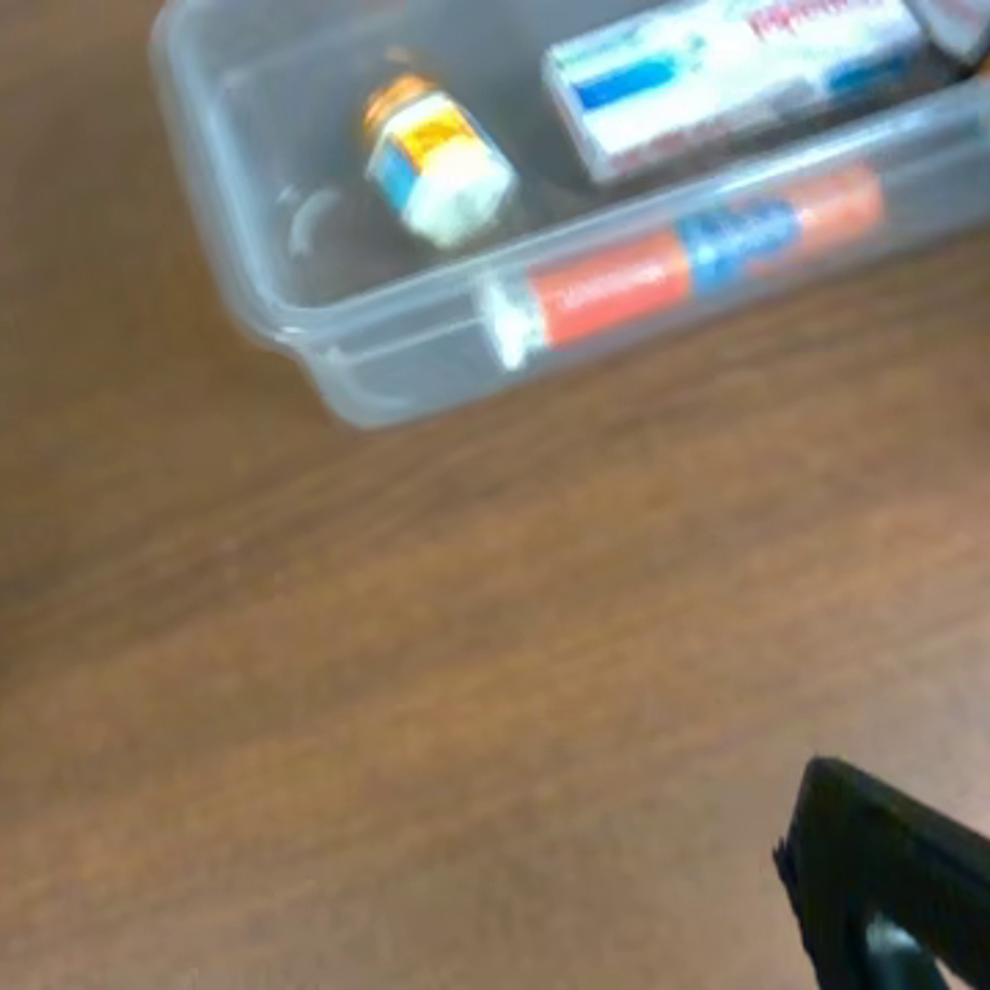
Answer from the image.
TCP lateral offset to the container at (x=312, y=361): left 1.7 cm
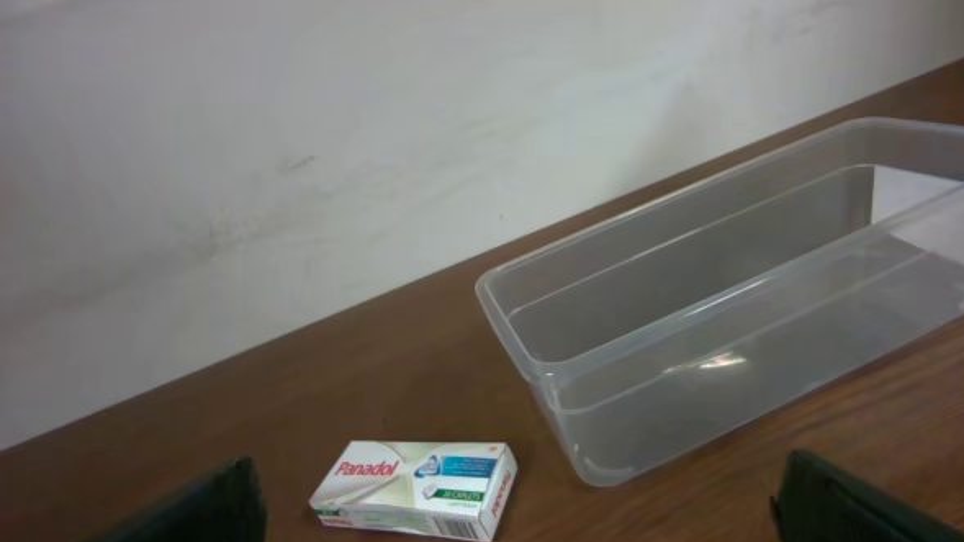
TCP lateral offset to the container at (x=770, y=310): right 12.5 cm
